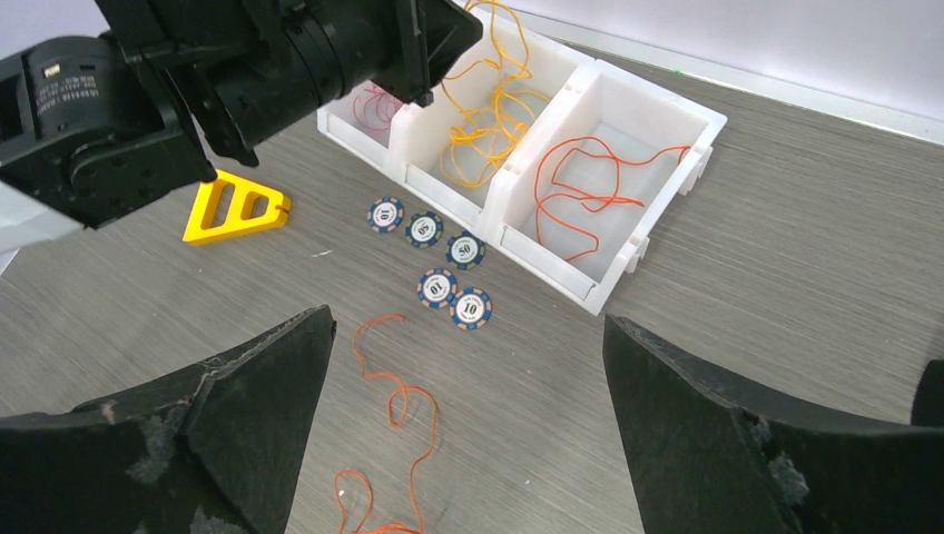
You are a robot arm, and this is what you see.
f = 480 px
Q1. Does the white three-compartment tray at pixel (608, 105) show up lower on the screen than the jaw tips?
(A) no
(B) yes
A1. (A) no

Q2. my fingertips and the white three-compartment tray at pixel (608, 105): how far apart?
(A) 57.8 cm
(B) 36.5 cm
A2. (B) 36.5 cm

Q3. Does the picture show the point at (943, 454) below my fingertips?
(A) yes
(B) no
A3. (A) yes

